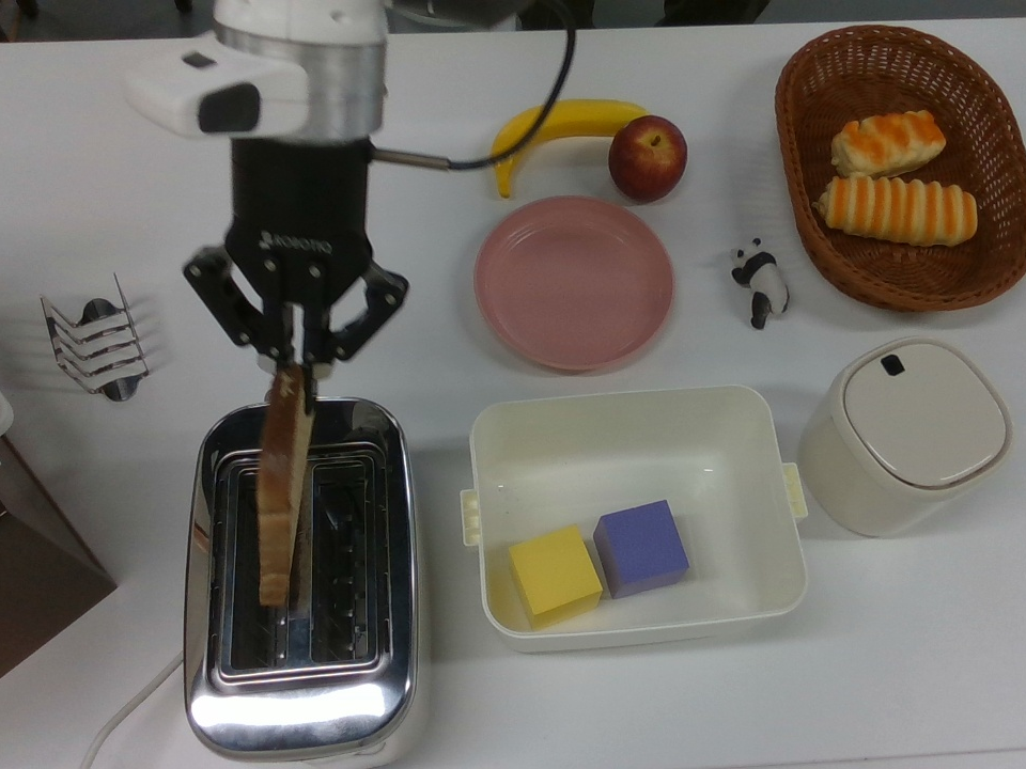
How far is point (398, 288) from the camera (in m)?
0.560
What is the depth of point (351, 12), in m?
0.467
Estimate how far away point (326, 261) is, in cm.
54.9
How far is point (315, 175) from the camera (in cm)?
50.2
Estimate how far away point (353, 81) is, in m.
0.483
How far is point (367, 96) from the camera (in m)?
0.494
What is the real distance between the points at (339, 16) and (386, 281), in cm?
15.3
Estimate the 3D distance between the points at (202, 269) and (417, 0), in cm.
20.0
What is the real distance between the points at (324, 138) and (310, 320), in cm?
11.1
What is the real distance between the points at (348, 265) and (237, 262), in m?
0.065
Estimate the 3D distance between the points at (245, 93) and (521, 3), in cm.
18.8
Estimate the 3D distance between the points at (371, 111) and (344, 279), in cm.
10.1
